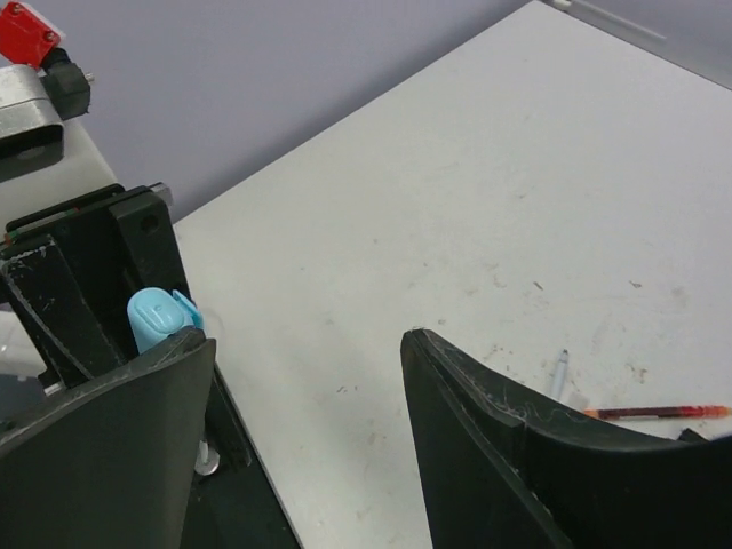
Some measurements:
Query: Estimate the distance between the camera and the spot at [162, 517].
Result: Roughly 9.9 cm from the viewpoint.
Query: What's the distance from my viewpoint to the spot at [108, 181]?
Result: Roughly 20.5 cm.
Query: What's the as-the-crow-flies distance from the spot at [111, 498] to the spot at [108, 181]?
Result: Estimated: 16.9 cm.
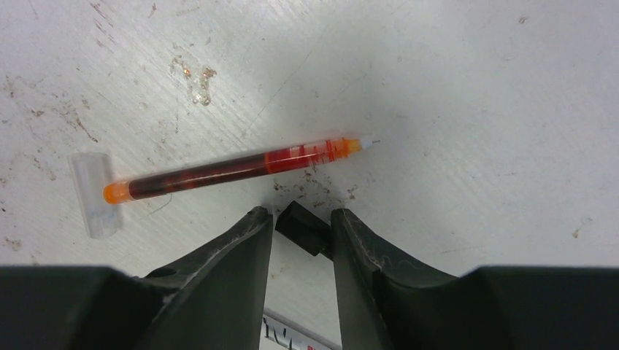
Query: Estimate the distance between the camera and the spot at [97, 228].
Result: Roughly 14.7 cm from the viewpoint.
Query: What's the distance from my viewpoint to the spot at [447, 150]?
Result: Roughly 13.6 cm.
Query: What's the as-the-crow-flies distance from the spot at [318, 68] to the spot at [513, 122]?
Result: Estimated: 8.4 cm.
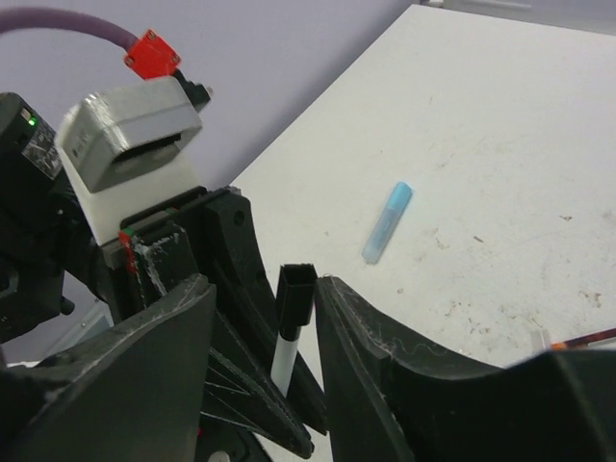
Query: Estimate the distance between the camera and the spot at [398, 166].
Result: Roughly 61.2 cm from the viewpoint.
Query: What's the distance from my viewpoint to the spot at [597, 57]?
Result: Roughly 59.0 cm.
Query: What's the as-the-crow-flies distance from the spot at [402, 233] to the spot at [79, 70]?
Result: Estimated: 46.5 cm.
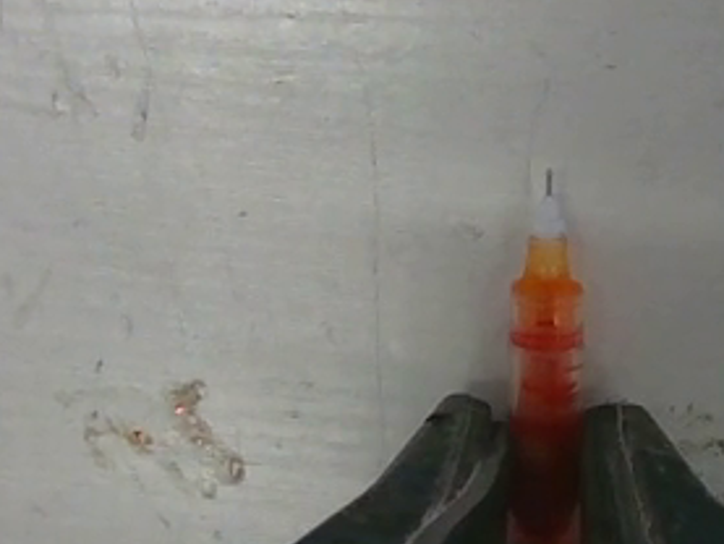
Query: Estimate the distance between the camera and the spot at [490, 521].
Result: Roughly 11.7 cm from the viewpoint.
Query: What's the distance from my viewpoint to the spot at [335, 85]?
Result: Roughly 14.5 cm.
Query: What's the as-the-crow-flies distance from the spot at [207, 432] to the spot at [631, 351]?
Result: Estimated: 5.7 cm.
